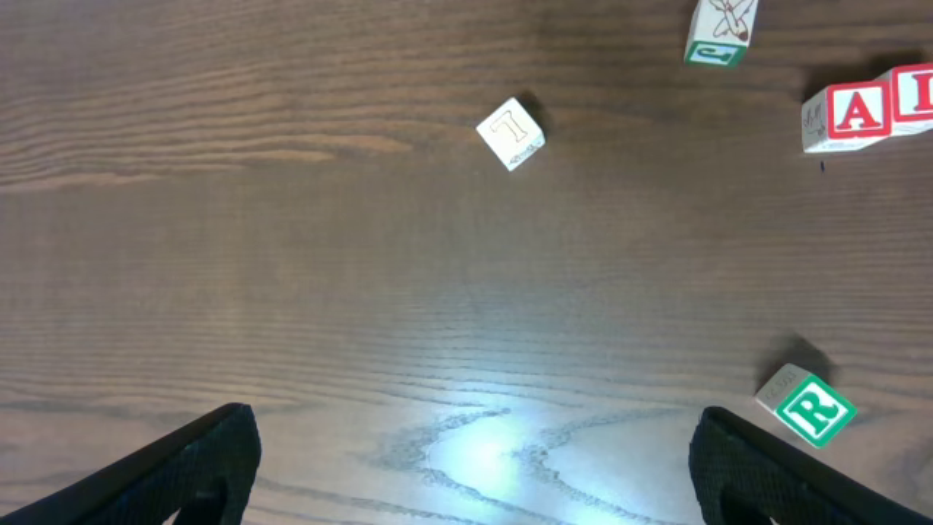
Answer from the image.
Input: Determine if the red-edged block at (908, 78) is positioned left of the end effector.
Output: no
Input: Distance between end-effector fingertips and the white block at (847, 114)? Tell me briefly.
Output: roughly 27.5cm
Input: find the forward offset of the red-edged block at (908, 78) from the fingertips along the approach axis
Tell me briefly.
Output: I'd say 19.1cm.
Input: In the tool frame, what's the up-or-down component of the offset to the red-edged block at (908, 78) from the tool axis? Tell me briefly.
Output: Estimate: 5.1cm up.
